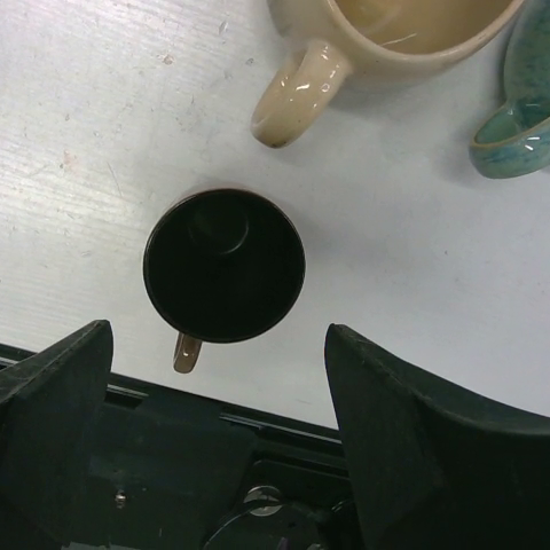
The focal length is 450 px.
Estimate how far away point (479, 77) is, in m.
0.24
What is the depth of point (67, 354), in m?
0.11
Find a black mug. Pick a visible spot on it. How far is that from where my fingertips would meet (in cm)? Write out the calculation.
Where the fingertips would meet: at (217, 330), depth ≈ 14.9 cm
Black mug: at (224, 267), depth ≈ 25.8 cm
Ahead = object depth − fingertip depth = 25.8 − 14.9 = 10.9 cm
Right of the fingertips ≈ 0.1 cm
Down from the fingertips ≈ -2.2 cm
Distance = √(ahead² + right² + down²) = √(10.9² + 0.1² + (-2.2)²) = 11.1 cm
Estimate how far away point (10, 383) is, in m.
0.09
